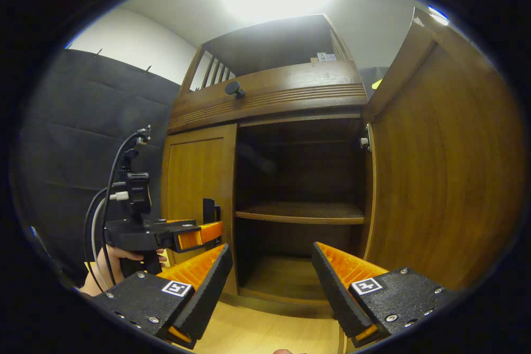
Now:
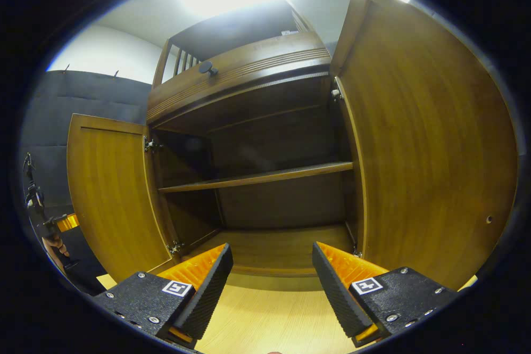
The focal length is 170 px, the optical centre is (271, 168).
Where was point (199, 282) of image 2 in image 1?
on the gripper
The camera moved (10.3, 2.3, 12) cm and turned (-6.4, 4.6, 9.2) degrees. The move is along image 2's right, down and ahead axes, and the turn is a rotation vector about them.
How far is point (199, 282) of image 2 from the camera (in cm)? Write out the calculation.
Same point in image 1: it moves with the camera, so can't triangulate
Depth ≈ 7.6 cm
